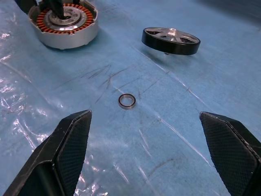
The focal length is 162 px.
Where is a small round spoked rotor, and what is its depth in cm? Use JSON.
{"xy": [171, 40], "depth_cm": 21.3}
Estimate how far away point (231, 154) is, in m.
0.073
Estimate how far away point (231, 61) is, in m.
0.252
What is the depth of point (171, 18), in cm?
32.3
